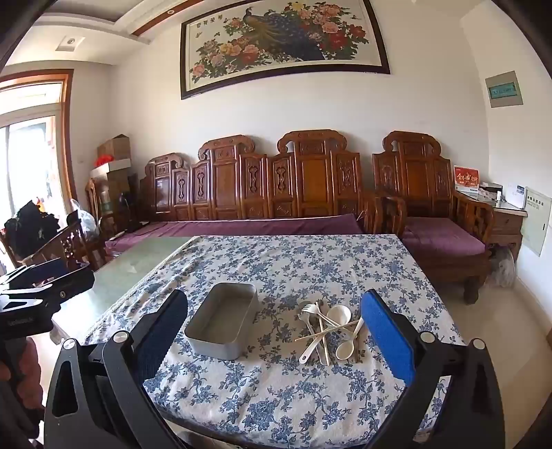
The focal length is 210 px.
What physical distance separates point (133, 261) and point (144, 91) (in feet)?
6.533

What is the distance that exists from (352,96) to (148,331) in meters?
1.765

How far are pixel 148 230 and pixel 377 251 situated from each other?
5.751 ft

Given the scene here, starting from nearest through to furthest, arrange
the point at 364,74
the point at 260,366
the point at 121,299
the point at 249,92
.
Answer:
the point at 260,366, the point at 121,299, the point at 364,74, the point at 249,92

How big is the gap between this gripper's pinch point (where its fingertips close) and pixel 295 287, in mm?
492

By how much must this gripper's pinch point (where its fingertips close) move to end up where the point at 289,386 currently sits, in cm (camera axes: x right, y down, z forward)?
(2.6, 23.9, 18.0)

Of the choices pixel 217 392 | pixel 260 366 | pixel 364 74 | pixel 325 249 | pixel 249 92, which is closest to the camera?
pixel 217 392

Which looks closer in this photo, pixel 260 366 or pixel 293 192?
pixel 260 366

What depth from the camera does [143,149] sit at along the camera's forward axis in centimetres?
184.2

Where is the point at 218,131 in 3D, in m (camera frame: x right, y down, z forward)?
(-0.481, -0.869, 1.631)

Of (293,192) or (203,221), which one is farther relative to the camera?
(203,221)

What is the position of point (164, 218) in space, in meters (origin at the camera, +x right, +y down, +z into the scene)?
(-1.084, -0.146, 1.883)

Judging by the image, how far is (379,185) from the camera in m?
1.408

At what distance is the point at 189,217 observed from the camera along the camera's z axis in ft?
5.945

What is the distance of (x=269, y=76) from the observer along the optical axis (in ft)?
4.470

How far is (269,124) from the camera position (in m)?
1.527

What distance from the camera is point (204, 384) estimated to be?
31.6 centimetres

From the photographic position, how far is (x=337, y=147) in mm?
1440

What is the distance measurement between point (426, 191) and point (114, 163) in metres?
2.825

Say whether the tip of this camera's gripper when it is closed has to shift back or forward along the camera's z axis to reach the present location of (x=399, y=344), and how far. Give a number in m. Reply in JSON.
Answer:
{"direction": "back", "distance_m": 0.060}

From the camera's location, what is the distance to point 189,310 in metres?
0.533

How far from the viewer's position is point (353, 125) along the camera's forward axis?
1389 millimetres

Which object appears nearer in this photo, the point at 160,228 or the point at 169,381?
the point at 169,381

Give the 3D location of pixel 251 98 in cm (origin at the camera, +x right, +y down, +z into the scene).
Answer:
(-19.0, -108.9, 147.7)

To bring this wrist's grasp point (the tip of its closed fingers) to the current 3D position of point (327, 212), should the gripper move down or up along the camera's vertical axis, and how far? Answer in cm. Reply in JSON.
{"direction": "up", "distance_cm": 18.7}

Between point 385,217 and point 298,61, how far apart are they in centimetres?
134.5

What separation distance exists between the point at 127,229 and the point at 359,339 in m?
2.065
